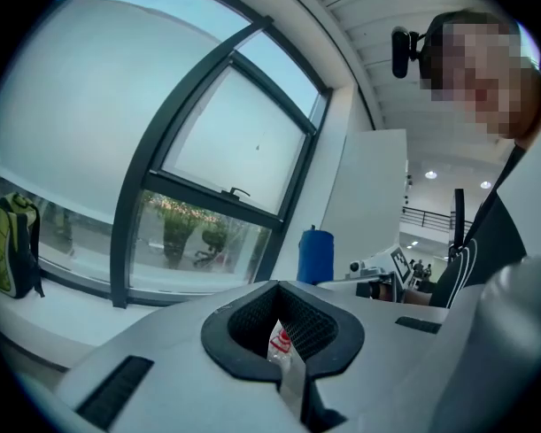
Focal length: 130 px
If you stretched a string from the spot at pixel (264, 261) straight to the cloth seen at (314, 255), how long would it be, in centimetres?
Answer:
96.4 cm
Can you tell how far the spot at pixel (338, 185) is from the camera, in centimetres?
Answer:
81.5 cm
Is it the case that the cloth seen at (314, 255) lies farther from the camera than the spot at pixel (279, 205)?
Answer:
no
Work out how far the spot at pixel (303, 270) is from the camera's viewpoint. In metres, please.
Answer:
0.165 m
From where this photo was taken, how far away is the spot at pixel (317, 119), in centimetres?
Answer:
104.8 cm
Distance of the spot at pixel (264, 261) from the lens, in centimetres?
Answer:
106.7 cm
